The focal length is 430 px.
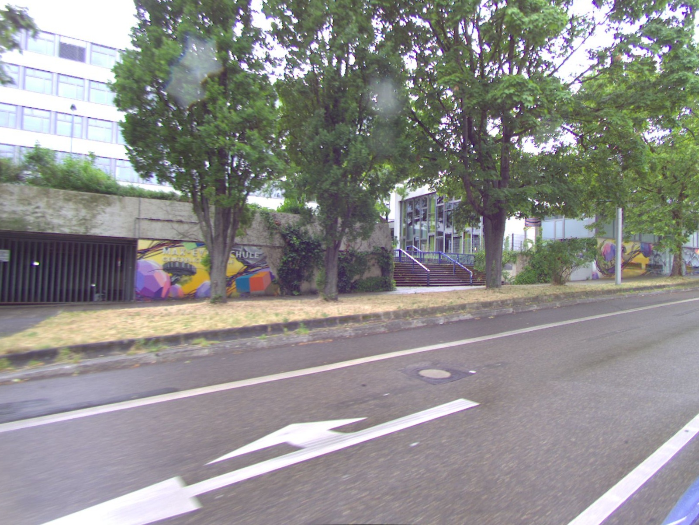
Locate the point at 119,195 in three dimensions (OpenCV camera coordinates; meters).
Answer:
(-8.73, -2.45, 16.83)

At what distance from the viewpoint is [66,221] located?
1584 centimetres

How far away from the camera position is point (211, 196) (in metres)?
11.3

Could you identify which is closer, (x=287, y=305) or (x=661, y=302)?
(x=287, y=305)

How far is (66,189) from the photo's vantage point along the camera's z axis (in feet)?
52.5

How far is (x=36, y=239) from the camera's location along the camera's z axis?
62.2 feet

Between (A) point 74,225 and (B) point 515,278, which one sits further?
(B) point 515,278

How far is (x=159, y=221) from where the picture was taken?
57.0ft

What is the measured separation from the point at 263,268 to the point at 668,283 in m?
20.1

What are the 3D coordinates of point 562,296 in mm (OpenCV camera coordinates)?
(7676, 1194, 15337)

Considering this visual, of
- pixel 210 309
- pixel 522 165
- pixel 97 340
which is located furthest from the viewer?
pixel 522 165

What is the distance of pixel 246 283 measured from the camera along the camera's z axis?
62.0 ft

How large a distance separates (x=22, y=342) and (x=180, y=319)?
2511 mm

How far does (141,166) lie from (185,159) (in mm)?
1173

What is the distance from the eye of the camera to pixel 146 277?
17037mm

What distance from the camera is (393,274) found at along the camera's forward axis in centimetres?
2259

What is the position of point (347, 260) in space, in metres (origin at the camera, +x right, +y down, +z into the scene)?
(-0.06, -0.08, 21.18)

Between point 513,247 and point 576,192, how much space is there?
1545cm

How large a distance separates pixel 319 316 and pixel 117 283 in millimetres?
11453

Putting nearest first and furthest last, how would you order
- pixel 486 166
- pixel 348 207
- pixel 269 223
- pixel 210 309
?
1. pixel 210 309
2. pixel 348 207
3. pixel 486 166
4. pixel 269 223

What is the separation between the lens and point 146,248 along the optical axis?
17.0m

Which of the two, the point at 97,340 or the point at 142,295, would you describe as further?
the point at 142,295

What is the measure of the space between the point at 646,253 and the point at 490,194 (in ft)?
89.9
